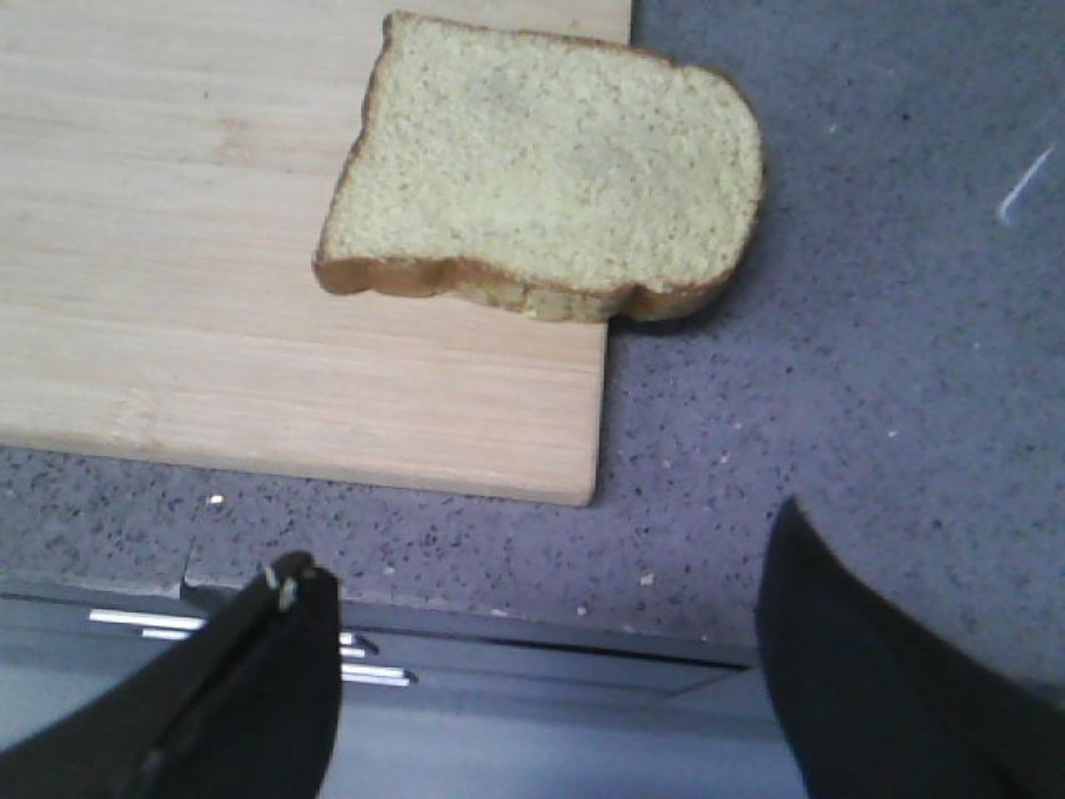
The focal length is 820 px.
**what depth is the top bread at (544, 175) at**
Approximately 279 millimeters.

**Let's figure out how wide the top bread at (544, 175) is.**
Approximately 138 millimeters.

